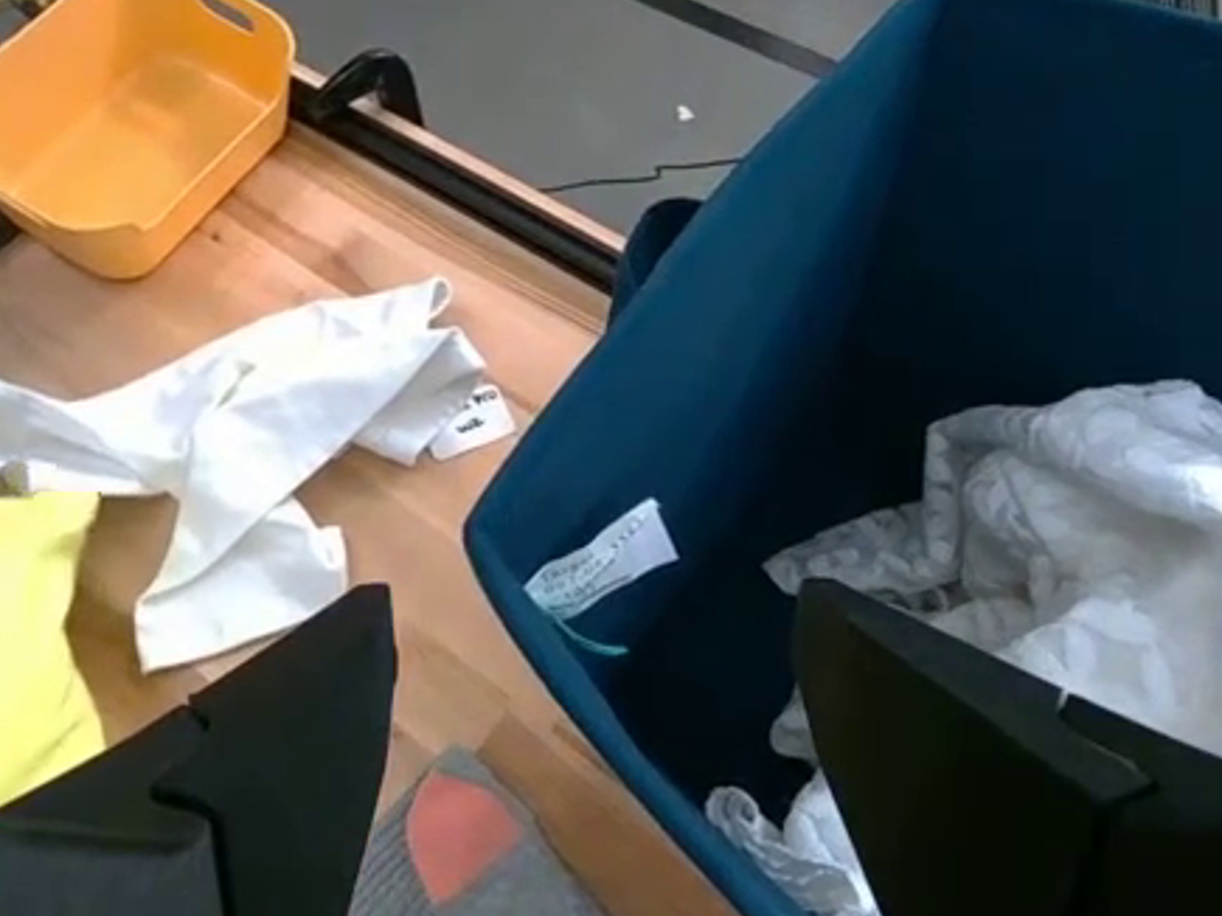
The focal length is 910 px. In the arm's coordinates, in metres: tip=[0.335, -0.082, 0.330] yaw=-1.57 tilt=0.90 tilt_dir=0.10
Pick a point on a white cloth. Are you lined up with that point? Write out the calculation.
White cloth: pixel (1127, 560)
Going straight down, the gripper lands at: (630, 774)
Offset right in the picture ≈ 0.171 m
Offset up in the picture ≈ 0.087 m
Picture right, in the arm's axes = (cos(yaw), sin(yaw)) = (cos(-1.57), sin(-1.57)) = (0.001, -1.000)
Picture up, in the arm's axes = (-sin(yaw), cos(yaw)) = (1.000, 0.001)
Move = offset right * picture right + offset up * picture up = 0.171 * (0.001, -1.000) + 0.087 * (1.000, 0.001) = (0.087, -0.171) m
Goal = tip + move = (0.335, -0.082) + (0.087, -0.171) = (0.422, -0.253) m
Length of the move = sqrt(0.087^2 + (-0.171)^2) = 0.192 m
Lined up (within 0.02 m)? 0.192 >= 0.02, so no
